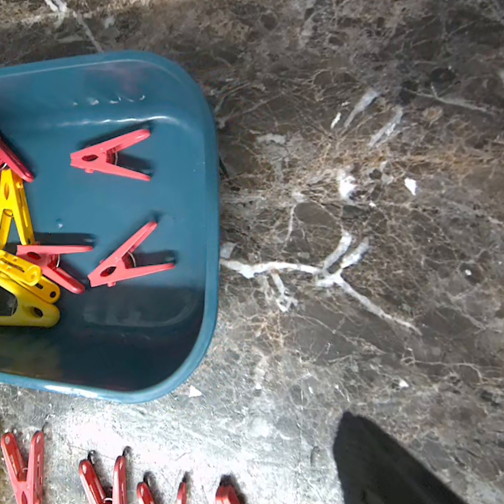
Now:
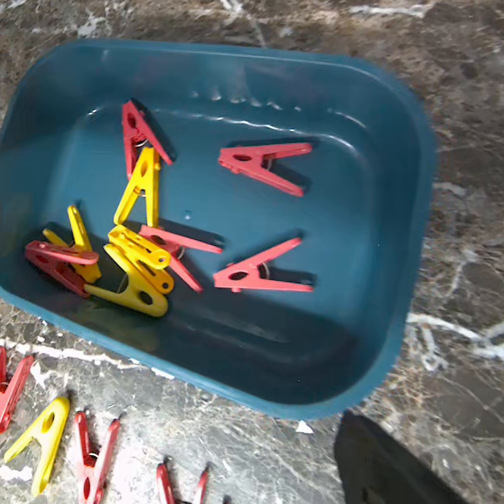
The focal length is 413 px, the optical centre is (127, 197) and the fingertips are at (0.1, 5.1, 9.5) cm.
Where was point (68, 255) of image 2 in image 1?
out of view
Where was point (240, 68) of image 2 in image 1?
[65, 77]
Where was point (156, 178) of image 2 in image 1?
[21, 196]
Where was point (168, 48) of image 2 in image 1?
[0, 74]
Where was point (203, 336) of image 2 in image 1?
[92, 334]
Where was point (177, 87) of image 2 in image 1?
[16, 105]
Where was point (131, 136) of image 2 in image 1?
out of view
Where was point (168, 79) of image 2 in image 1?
[3, 101]
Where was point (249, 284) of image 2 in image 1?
[120, 276]
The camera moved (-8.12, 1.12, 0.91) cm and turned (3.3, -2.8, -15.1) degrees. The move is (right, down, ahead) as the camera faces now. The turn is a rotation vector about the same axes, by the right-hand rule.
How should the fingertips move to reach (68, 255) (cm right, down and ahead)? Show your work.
Match in image 1: out of view, so can't triangulate
Depth ≈ 28.9 cm
Right of the camera ≈ -4.1 cm
Down from the camera ≈ 3.8 cm
From the fingertips = (right, down, depth) - fingertips = (-4.1, 3.8, 28.9) - (0.1, 5.1, 9.5) = (-4.2, -1.3, 19.4) cm
Is that point where the fingertips would close? no
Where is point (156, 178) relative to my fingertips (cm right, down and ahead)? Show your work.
Match in image 1: (21, 196)
Lens distortion: small
Corrected for the turn = (21, 196) rotated by (-3.3, 2.8, 15.1) degrees = (43, 195)
Disparity in x = 43 - 156 = -113 px
Pixels from centre = 43 - 127 = -84 px
Depth = (focal length × move right - pixels from centre × move ahead) / disparity = (413 × (-8.12) - (-84) × 0.91) / (-113) = (-3353.56 - (-76.44)) / (-113) = -3277.12 / (-113) = 29.0 cm
Right of the camera = (x - centre x) × depth / focal length = (156 - 127) × 29.0 / 413 = 2.0 cm
Down from the camera = (y - centre y) × depth / focal length = (178 - 197) × 29.0 / 413 = -1.3 cm
From the fingertips = (right, down, depth) - fingertips = (2.0, -1.3, 29.0) - (0.1, 5.1, 9.5) = (1.9, -6.4, 19.5) cm
Is that point where the fingertips would close? no
